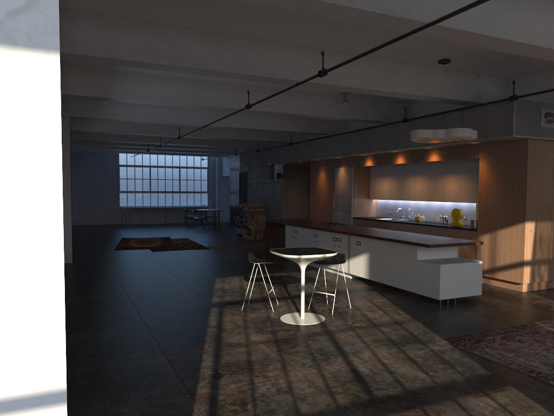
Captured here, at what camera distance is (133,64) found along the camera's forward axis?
21.4 feet

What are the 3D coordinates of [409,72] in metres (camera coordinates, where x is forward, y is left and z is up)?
(8.32, -1.94, 2.53)

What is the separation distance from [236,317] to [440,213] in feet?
21.4

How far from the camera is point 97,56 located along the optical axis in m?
6.12

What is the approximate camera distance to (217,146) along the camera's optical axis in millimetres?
18735

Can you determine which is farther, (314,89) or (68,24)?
(314,89)

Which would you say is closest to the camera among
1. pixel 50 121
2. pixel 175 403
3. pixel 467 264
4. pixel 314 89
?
pixel 50 121

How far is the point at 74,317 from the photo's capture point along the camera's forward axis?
21.8 ft

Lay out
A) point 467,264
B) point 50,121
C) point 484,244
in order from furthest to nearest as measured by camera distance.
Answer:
point 484,244 → point 467,264 → point 50,121

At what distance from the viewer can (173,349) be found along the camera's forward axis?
211 inches

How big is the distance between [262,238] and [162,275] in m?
7.54

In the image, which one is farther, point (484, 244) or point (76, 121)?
point (76, 121)

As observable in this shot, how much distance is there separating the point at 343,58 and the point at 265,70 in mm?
1399

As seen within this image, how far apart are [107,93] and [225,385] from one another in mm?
6585

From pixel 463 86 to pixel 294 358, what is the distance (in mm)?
6291

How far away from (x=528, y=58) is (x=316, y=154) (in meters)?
7.17

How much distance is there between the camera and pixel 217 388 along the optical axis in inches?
170

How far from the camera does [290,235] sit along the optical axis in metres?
12.1

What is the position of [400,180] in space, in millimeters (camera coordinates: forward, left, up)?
(12362, -2649, 975)

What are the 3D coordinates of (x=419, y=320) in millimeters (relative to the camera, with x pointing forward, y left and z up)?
(6597, -1683, -1409)

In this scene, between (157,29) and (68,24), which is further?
(157,29)

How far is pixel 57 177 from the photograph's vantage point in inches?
33.2

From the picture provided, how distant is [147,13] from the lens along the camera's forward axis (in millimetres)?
5989
